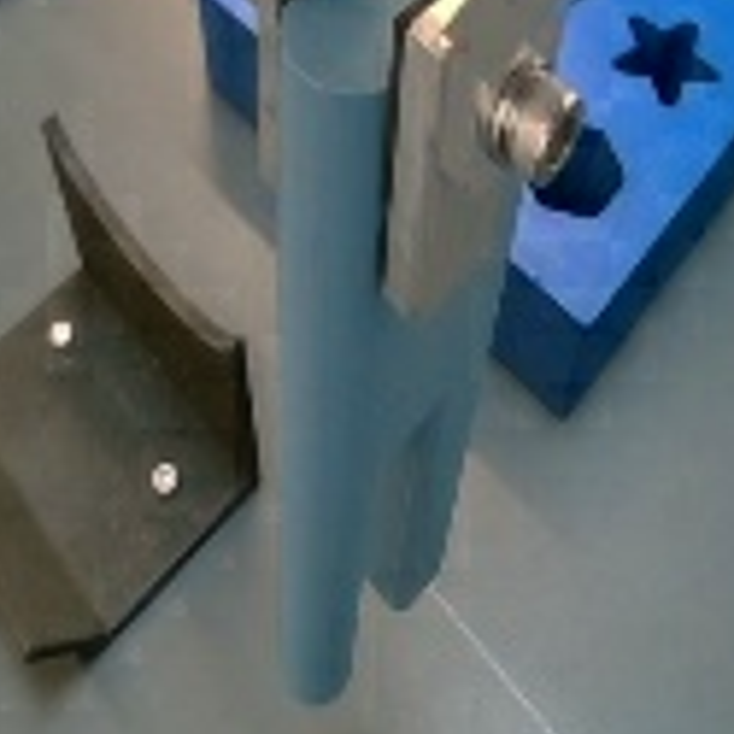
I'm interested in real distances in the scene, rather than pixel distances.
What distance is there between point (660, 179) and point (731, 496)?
10.0 cm

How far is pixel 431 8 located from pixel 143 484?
11.01 inches

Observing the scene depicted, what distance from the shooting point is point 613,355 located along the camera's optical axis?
1.333 feet

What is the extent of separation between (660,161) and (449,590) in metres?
0.16

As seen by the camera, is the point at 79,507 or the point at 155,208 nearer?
the point at 79,507

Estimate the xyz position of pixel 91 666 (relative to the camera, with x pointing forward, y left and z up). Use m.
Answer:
(0.341, 0.105, -0.085)

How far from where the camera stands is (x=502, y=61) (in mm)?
114

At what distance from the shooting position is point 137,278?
35.6cm

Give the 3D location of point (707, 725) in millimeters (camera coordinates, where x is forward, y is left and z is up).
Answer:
(336, -122, -97)

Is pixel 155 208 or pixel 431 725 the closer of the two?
pixel 431 725

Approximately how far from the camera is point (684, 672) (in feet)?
1.13

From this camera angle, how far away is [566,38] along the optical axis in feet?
1.38

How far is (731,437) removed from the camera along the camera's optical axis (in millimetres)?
389

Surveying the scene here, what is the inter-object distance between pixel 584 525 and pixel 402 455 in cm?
17.9

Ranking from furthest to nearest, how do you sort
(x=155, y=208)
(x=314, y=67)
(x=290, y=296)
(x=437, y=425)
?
(x=155, y=208) > (x=437, y=425) > (x=290, y=296) > (x=314, y=67)

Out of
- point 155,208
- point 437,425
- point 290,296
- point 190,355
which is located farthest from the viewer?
point 155,208

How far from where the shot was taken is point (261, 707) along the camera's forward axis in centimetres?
33.6

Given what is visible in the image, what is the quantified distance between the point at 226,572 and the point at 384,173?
0.25 metres

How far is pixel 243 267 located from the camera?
426mm

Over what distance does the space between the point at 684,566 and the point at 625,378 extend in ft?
0.22

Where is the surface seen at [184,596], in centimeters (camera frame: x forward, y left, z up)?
(35.4, 7.1, -6.7)

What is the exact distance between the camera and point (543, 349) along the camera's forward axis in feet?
1.24
